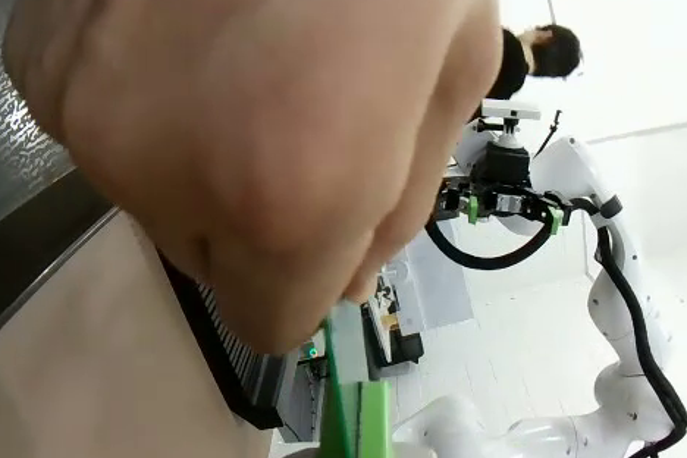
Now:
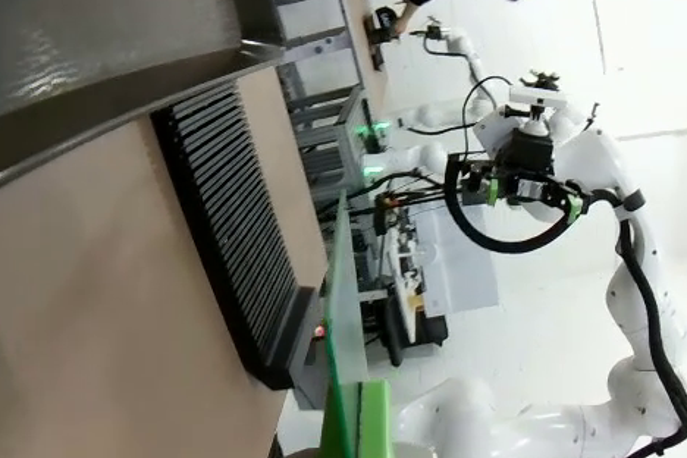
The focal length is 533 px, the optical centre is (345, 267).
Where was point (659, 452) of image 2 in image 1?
[653, 456]
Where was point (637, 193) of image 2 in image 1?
[614, 199]
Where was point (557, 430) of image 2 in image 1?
[548, 444]
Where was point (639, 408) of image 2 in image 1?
[630, 414]
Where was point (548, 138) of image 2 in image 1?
[523, 150]
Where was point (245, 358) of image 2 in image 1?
[230, 400]
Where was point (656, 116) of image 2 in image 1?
[618, 120]
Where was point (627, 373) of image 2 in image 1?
[614, 380]
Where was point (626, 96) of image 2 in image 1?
[586, 101]
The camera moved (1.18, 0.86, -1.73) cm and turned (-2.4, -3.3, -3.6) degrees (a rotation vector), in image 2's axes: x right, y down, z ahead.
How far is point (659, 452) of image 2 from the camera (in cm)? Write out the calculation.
Match in image 1: (653, 456)
Lens distortion: too large to triangulate
Depth by eye ≈ 73.8 cm
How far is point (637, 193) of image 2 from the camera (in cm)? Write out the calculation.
Match in image 1: (614, 199)
Lens distortion: too large to triangulate
Depth by eye ≈ 72.7 cm
